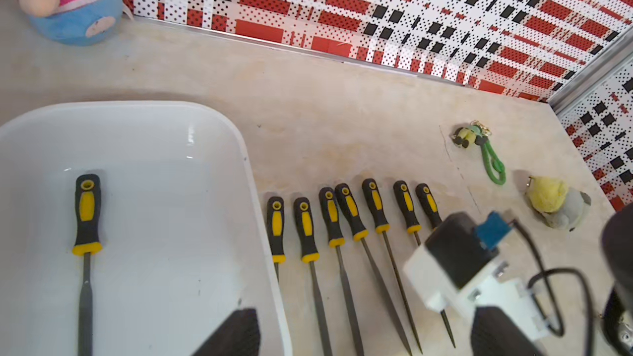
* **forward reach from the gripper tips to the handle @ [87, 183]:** 165 millimeters.
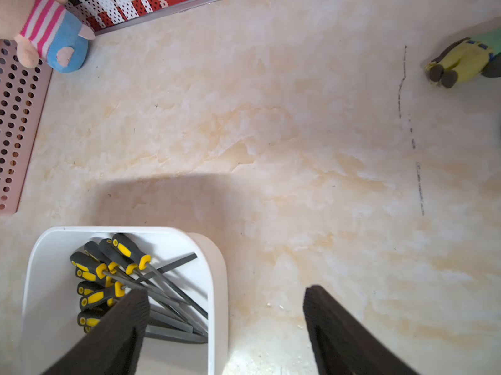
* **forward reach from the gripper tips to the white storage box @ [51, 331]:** 85 millimeters.
